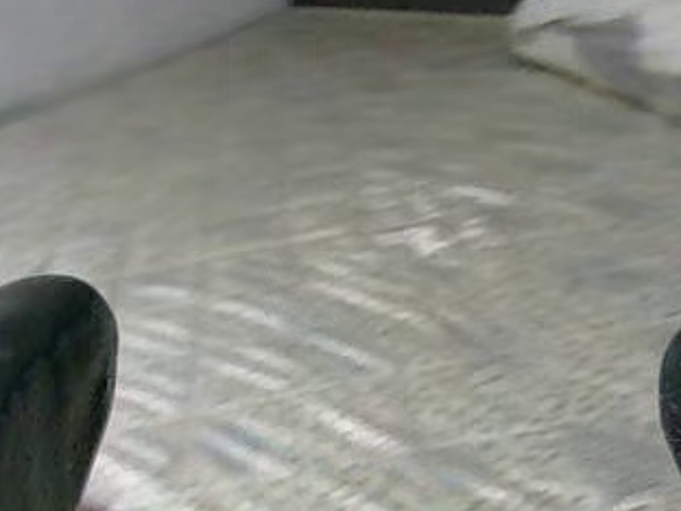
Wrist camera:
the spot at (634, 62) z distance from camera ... 44.4 in
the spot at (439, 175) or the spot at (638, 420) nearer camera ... the spot at (638, 420)
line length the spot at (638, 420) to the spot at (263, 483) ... 10.5 in
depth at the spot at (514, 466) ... 23.6 in
